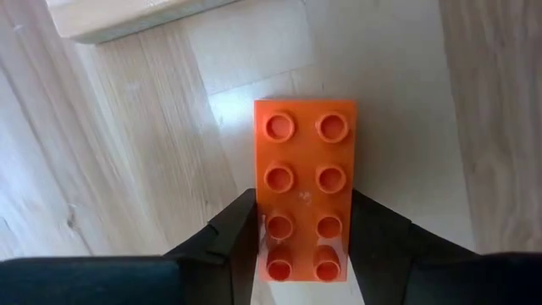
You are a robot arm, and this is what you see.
Q1. I'm curious how wide the long orange brick at pixel (x=305, y=191) is. Answer in a sentence.
A1. A gripper closing on the long orange brick at pixel (x=305, y=191) needs an opening of about 3.1 centimeters.

Q2. What's the physical length of the long orange brick at pixel (x=305, y=191)? Answer in a sentence.
A2. Judging from the image, the long orange brick at pixel (x=305, y=191) is about 6.2 centimeters long.

